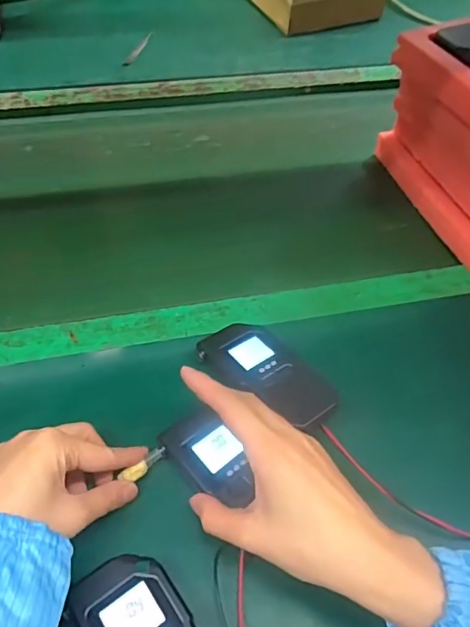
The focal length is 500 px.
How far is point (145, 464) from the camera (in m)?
0.365
